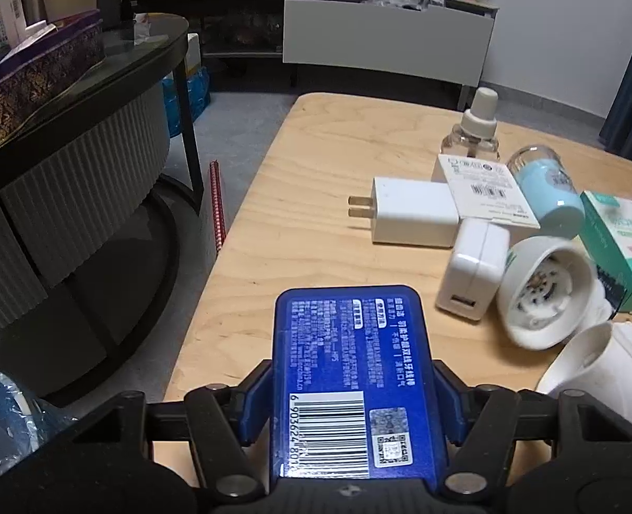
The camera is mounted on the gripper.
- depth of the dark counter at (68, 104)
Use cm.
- Depth: 26.8 cm.
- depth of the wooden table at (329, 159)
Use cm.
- Depth: 30.7 cm.
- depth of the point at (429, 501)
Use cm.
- Depth: 5.1 cm.
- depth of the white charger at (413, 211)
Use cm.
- Depth: 22.1 cm.
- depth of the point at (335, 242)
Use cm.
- Depth: 23.7 cm.
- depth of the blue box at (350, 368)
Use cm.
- Depth: 12.5 cm.
